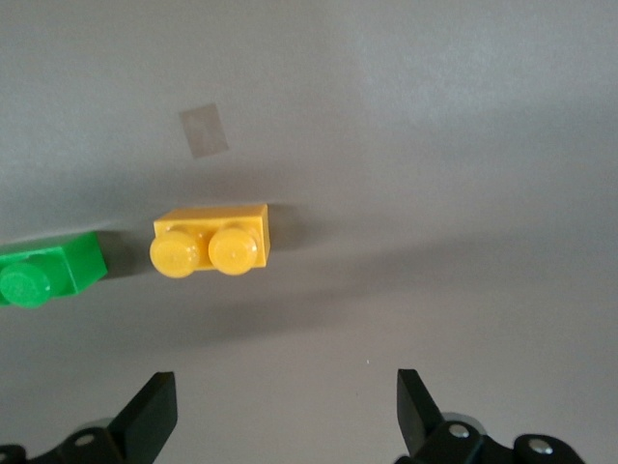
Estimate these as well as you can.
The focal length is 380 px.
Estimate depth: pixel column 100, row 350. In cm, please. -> ~26.8 cm
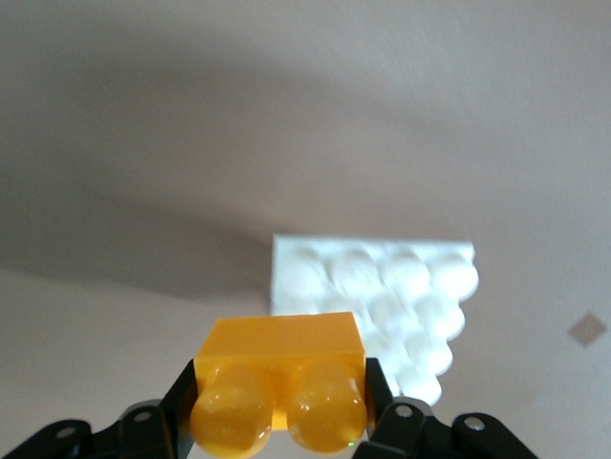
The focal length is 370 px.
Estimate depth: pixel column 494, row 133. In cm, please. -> ~21.4 cm
